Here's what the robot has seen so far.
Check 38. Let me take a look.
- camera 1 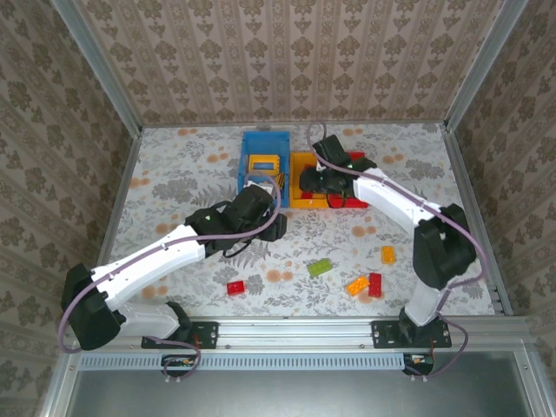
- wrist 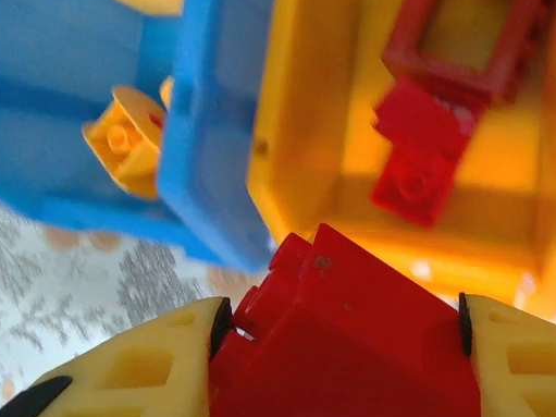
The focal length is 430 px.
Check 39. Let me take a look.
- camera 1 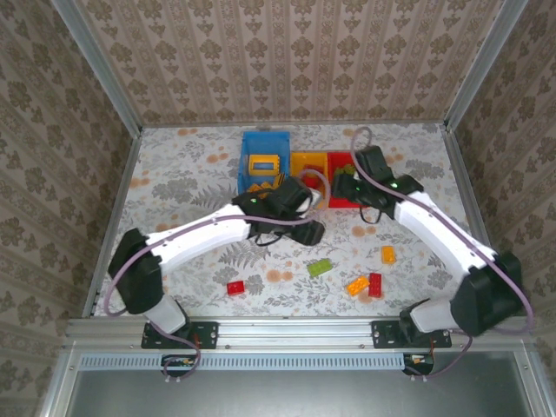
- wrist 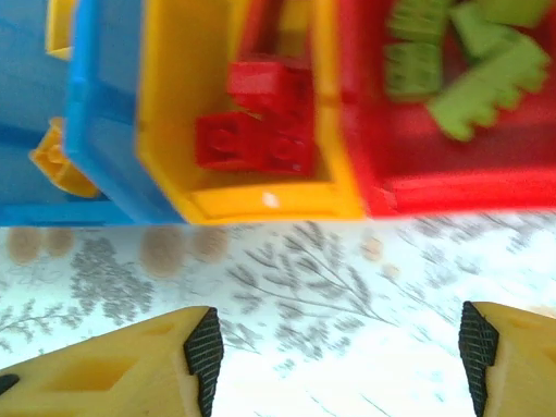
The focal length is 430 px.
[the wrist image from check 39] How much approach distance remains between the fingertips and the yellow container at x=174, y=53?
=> approximately 198 millimetres
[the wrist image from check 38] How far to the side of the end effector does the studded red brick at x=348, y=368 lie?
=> 1 millimetre to the right
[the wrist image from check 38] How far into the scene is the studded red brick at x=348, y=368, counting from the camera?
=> approximately 74 millimetres
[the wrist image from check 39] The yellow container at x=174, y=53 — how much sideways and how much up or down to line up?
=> 99 millimetres to the left / 21 millimetres up
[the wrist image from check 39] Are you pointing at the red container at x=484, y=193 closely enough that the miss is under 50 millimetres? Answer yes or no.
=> no
